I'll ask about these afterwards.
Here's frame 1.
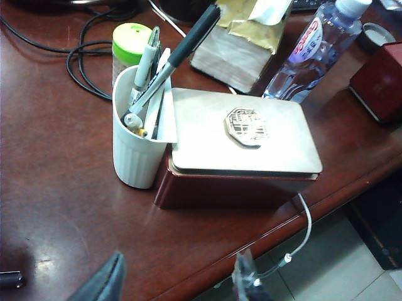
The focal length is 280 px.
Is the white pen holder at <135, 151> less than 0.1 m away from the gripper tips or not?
no

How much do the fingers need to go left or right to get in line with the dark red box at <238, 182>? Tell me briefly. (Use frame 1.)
0.038 m to the right, more or less.

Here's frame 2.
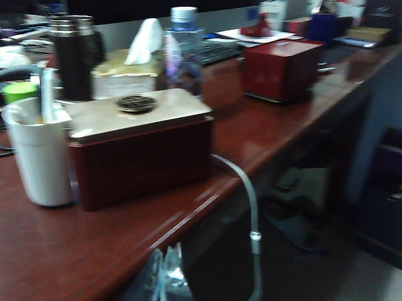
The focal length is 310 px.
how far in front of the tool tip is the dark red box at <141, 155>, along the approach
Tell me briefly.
Approximately 0.204 m.

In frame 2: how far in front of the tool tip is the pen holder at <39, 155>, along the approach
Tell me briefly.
0.184 m from the fingertips.

